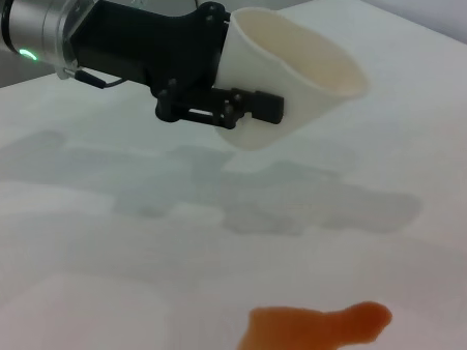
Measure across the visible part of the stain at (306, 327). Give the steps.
Physical size: about 8.1 cm
Edge pixels: (246, 331), (388, 323)
Size in the image = sqrt((388 - 246)^2 + (331 - 323)^2) = 142 px
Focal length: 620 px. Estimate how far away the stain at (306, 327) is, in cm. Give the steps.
Depth = focal length * physical size / size in the image = 620 * 8.1 / 142 = 35.4 cm
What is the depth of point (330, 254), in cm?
41.4
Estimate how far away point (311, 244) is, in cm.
42.5
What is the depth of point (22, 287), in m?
0.43
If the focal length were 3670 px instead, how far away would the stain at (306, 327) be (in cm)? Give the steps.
Depth = focal length * physical size / size in the image = 3670 * 8.1 / 142 = 209.3 cm
